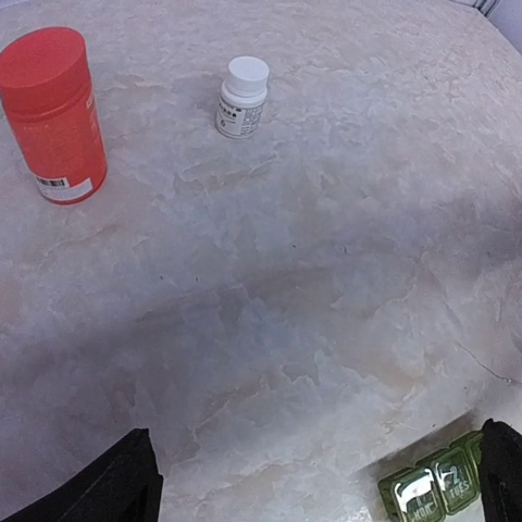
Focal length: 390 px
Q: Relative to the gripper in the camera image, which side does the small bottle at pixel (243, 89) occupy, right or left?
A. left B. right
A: A. left
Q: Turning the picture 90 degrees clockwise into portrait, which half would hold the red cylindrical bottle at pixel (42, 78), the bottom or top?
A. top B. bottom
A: A. top
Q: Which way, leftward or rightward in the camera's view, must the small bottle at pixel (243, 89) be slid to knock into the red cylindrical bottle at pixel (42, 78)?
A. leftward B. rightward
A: A. leftward
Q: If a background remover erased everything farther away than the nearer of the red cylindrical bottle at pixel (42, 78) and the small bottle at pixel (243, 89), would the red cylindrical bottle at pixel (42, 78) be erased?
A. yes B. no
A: B. no
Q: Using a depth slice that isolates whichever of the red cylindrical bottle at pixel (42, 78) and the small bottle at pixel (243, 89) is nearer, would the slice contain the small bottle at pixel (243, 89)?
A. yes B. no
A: B. no
